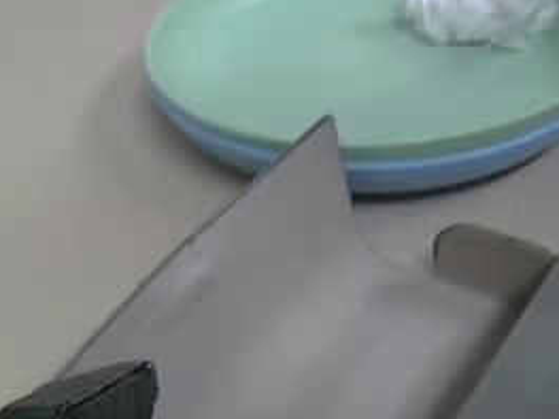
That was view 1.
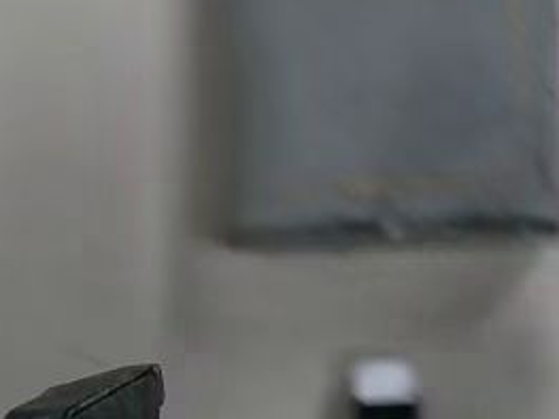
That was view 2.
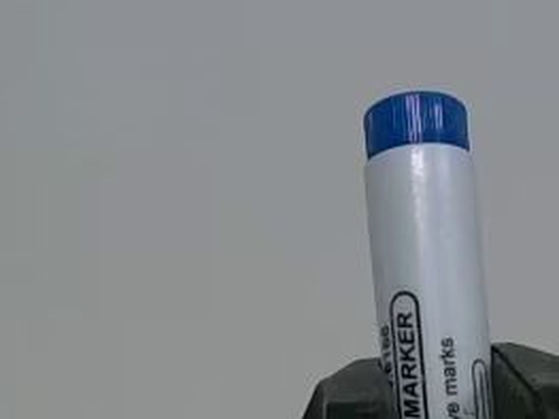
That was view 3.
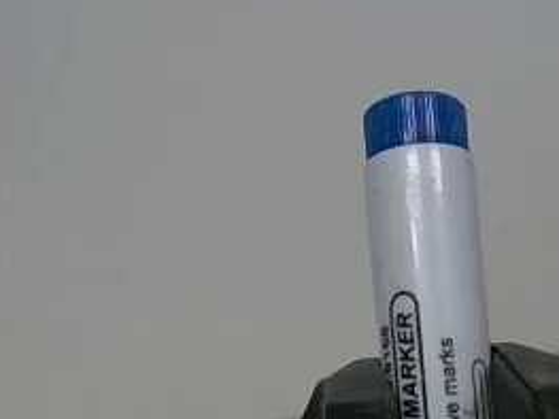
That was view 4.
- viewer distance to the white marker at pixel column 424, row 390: 9cm
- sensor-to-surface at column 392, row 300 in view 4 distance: 9cm
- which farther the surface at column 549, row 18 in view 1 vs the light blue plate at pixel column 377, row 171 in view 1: The surface at column 549, row 18 in view 1
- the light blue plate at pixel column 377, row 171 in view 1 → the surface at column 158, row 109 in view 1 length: 13cm
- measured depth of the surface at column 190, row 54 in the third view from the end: 17cm
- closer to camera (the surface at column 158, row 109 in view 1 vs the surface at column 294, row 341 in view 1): The surface at column 294, row 341 in view 1
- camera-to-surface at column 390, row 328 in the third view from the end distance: 16cm
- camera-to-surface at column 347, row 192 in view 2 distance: 14cm
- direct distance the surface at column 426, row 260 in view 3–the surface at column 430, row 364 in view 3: 1cm
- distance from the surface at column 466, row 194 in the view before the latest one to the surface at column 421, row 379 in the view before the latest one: 2cm
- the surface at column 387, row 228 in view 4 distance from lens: 10cm
